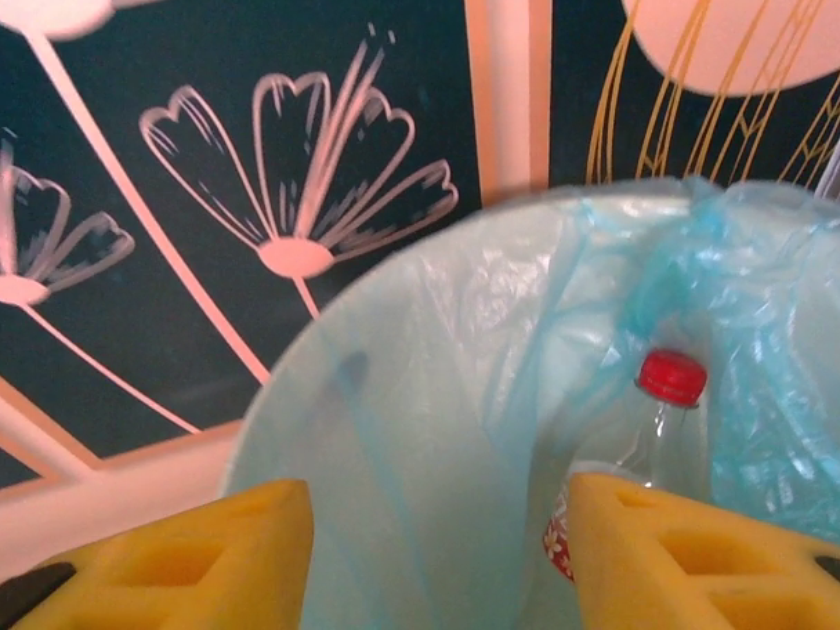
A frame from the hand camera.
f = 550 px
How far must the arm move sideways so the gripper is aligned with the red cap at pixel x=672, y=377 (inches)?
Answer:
Right: 4.5 inches.
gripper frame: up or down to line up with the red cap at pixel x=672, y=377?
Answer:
Down.
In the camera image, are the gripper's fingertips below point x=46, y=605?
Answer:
No.
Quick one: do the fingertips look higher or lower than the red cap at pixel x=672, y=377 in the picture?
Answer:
Lower.
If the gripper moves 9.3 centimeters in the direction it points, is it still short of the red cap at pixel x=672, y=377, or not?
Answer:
Yes.
